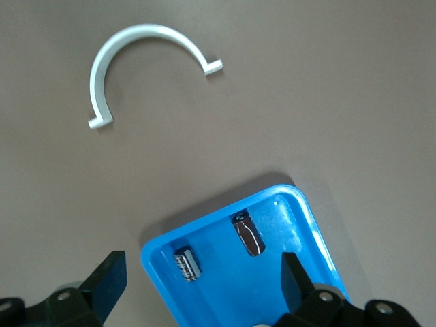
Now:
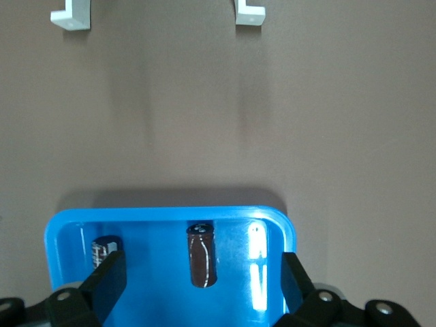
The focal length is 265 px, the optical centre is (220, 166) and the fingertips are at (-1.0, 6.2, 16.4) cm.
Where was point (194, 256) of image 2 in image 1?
[243, 237]
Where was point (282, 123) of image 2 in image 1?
[264, 124]
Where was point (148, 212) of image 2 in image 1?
[202, 221]
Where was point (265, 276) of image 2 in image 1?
[298, 231]
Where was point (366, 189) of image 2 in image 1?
[341, 143]
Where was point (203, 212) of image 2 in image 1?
[237, 205]
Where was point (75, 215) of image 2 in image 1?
[155, 243]
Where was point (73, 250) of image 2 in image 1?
[162, 266]
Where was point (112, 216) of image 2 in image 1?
[178, 233]
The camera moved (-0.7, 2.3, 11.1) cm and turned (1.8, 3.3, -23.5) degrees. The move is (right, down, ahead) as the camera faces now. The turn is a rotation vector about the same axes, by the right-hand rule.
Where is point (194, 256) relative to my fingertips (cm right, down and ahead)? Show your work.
Match in image 1: (243, 237)
Lens distortion: small
Corrected for the turn = (243, 237) rotated by (-1.8, -3.3, 23.5) degrees = (196, 246)
Shift in y = 246 − 256 = -10 px
Pixels from centre = 246 − 166 = 80 px
Depth = (focal length × move down − pixels from centre × move ahead) ÷ shift = (265 × 2.3 − 80 × 11.1) ÷ (-10) = (609.5 − 888) ÷ (-10) = -278.5 ÷ (-10) = 27.9 cm
Right of the camera = (x − centre x) × depth ÷ focal length = (194 − 220) × 27.9 ÷ 265 = -2.7 cm
Down from the camera = (y − centre y) × depth ÷ focal length = (256 − 166) × 27.9 ÷ 265 = 9.5 cm
Offset = (right, down, depth) − fingertips = (-2.7, 9.5, 27.9) − (-1.0, 6.2, 16.4) = (-1.7, 3.3, 11.5) cm
Between the fingers? no
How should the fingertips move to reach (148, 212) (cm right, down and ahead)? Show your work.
Match in image 1: (202, 221)
Lens distortion: small
Corrected for the turn = (202, 221) rotated by (-1.8, -3.3, 23.5) degrees = (164, 215)
Shift in x = 164 − 148 = 16 px
Pixels from centre = 164 − 220 = -56 px
Depth = (focal length × move right − pixels from centre × move ahead) ÷ shift = (265 × (-0.7) − (-56) × 11.1) ÷ 16 = (-185.5 − (-621.6)) ÷ 16 = 436.1 ÷ 16 = 27.3 cm
Right of the camera = (x − centre x) × depth ÷ focal length = (148 − 220) × 27.3 ÷ 265 = -7.4 cm
Down from the camera = (y − centre y) × depth ÷ focal length = (212 − 166) × 27.3 ÷ 265 = 4.7 cm
Offset = (right, down, depth) − fingertips = (-7.4, 4.7, 27.3) − (-1.0, 6.2, 16.4) = (-6.4, -1.5, 10.9) cm
Between the fingers? no
